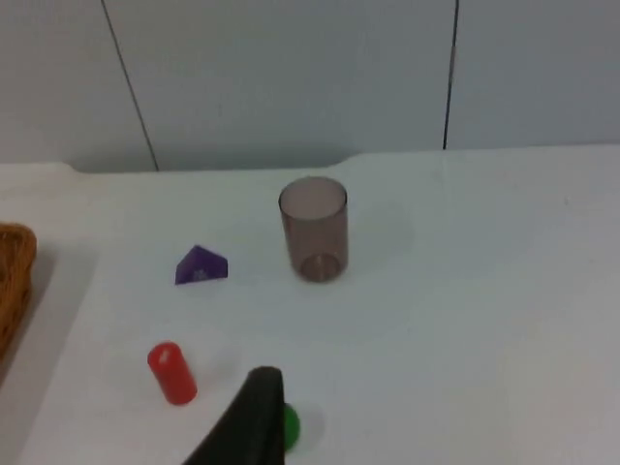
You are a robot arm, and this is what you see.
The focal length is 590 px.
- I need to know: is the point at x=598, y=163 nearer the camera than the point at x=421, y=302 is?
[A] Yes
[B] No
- B
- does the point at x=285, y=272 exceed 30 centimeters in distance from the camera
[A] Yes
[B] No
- A
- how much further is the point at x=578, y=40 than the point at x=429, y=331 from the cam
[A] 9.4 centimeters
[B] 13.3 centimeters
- A
